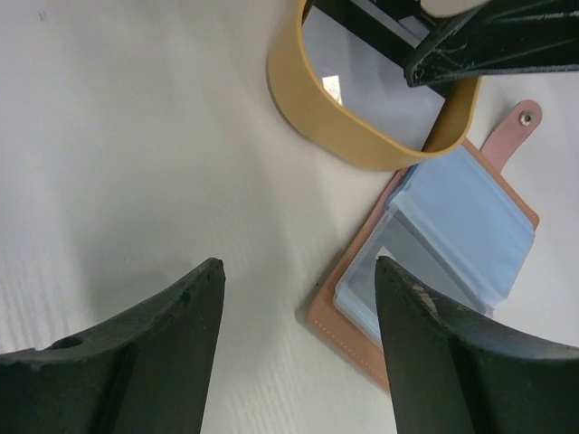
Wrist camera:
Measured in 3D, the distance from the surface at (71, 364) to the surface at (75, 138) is 0.131 metres.
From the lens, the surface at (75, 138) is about 0.160 metres away.
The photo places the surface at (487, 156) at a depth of 0.258 metres.
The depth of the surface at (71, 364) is 0.053 metres.
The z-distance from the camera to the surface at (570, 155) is 0.297 metres.
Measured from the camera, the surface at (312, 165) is 0.202 metres away.
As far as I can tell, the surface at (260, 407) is 0.174 metres from the camera.
